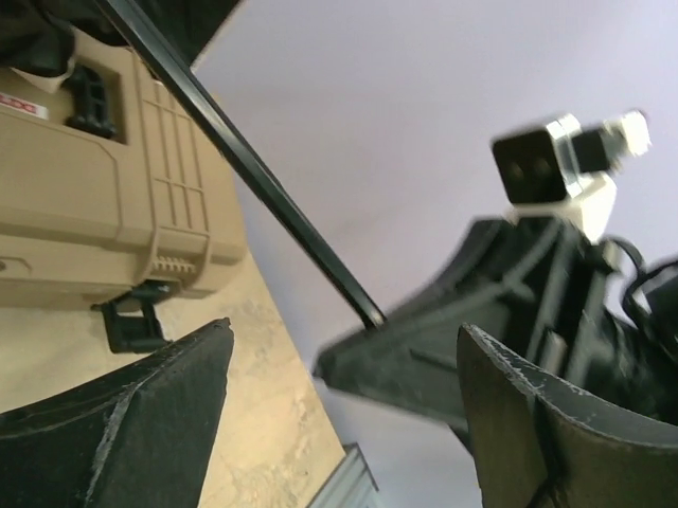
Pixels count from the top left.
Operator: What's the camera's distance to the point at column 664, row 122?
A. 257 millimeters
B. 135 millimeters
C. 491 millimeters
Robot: C.
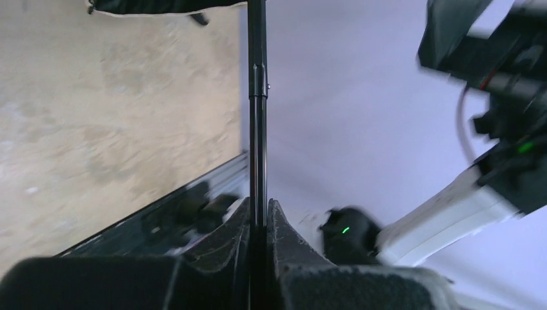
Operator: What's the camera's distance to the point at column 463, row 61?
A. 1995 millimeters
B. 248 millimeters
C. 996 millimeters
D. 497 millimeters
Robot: B.
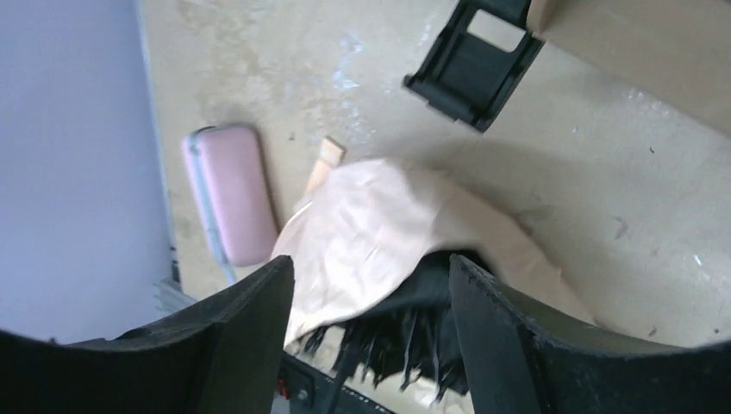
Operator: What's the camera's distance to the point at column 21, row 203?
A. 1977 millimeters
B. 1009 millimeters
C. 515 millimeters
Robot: C.
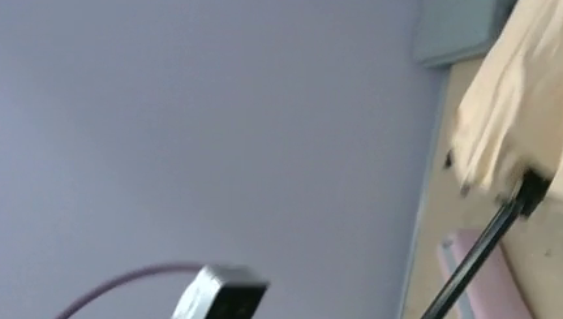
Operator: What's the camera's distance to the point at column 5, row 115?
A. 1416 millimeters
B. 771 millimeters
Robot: B.
